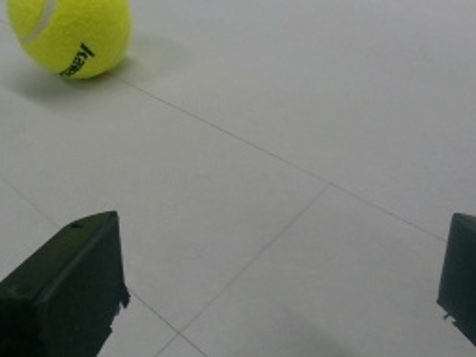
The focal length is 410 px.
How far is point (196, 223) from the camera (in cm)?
16.9
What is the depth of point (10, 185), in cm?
18.9
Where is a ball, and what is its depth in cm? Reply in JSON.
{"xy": [70, 28], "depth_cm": 21.4}
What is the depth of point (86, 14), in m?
0.215
